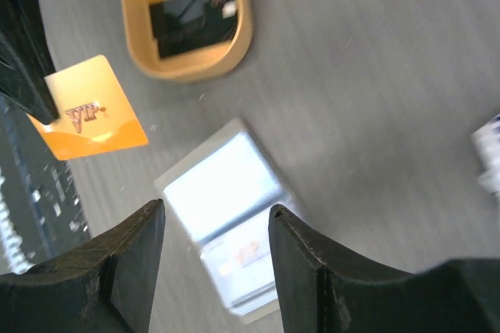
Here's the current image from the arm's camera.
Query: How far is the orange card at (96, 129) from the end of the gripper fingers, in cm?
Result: around 9.9 centimetres
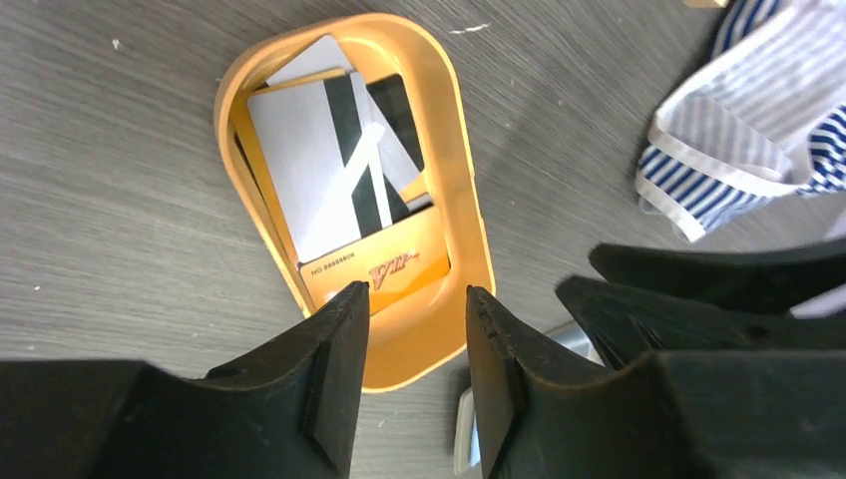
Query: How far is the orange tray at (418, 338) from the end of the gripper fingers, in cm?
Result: around 12.4 centimetres
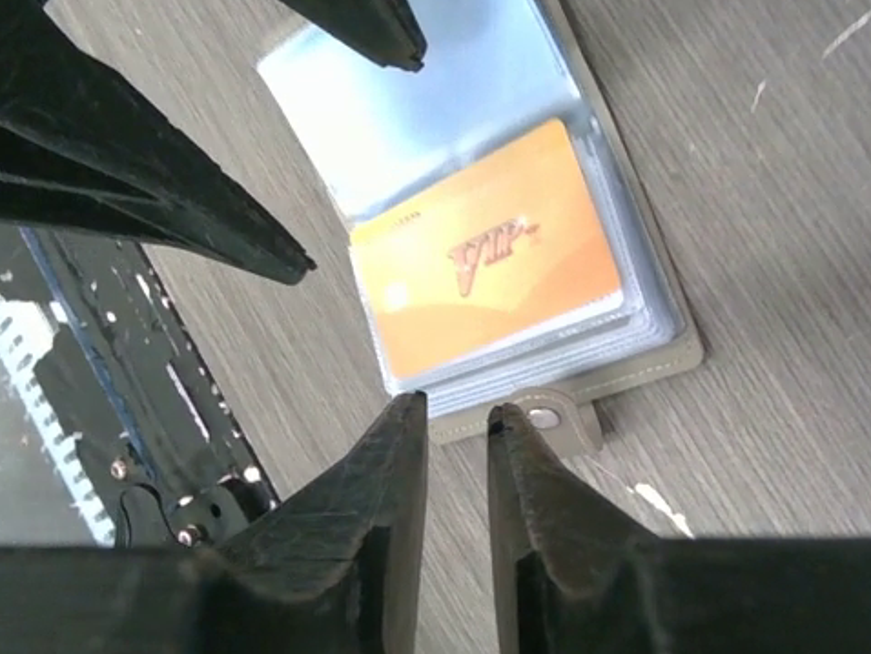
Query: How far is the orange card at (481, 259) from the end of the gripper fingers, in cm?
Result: around 10.2 centimetres
